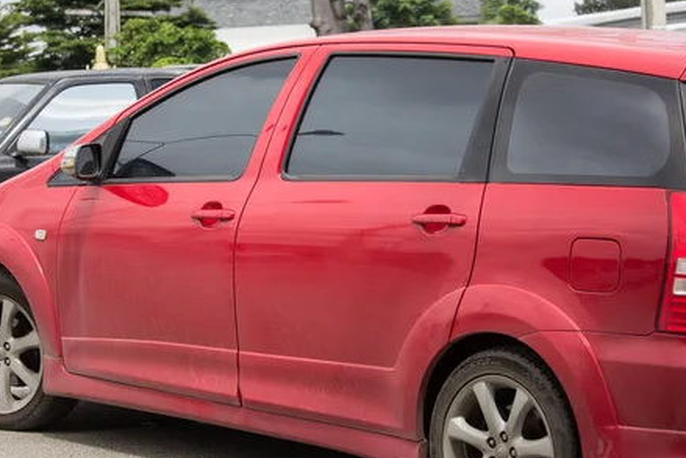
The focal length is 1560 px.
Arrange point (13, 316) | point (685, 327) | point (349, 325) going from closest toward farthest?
1. point (685, 327)
2. point (349, 325)
3. point (13, 316)

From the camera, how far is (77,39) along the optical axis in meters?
62.5

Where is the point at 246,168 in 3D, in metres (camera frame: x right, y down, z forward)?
(-0.37, -0.23, 5.99)

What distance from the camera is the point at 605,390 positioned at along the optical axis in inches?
183

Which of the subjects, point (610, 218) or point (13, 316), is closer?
point (610, 218)

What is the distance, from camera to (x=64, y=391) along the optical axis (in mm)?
6726

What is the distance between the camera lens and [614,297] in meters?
4.64

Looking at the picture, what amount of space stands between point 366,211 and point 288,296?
0.48m

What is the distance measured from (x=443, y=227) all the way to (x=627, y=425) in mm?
930

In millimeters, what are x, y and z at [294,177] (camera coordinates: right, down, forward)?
(-180, -191, 5779)

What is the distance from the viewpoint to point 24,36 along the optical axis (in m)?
62.2

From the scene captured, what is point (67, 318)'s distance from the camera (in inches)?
263

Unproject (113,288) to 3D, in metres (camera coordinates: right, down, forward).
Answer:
(-0.95, 0.24, 6.41)

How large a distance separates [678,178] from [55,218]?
307 centimetres

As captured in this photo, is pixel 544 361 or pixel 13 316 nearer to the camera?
pixel 544 361

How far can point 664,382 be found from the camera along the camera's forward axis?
4.54 meters

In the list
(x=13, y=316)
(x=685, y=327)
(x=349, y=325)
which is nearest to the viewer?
(x=685, y=327)

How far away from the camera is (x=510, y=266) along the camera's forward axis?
4.91 meters

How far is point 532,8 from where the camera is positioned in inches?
3022

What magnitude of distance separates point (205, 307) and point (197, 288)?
0.26ft

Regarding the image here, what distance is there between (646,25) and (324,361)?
1234 inches

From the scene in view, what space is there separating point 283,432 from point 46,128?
249 inches

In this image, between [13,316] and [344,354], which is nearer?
[344,354]
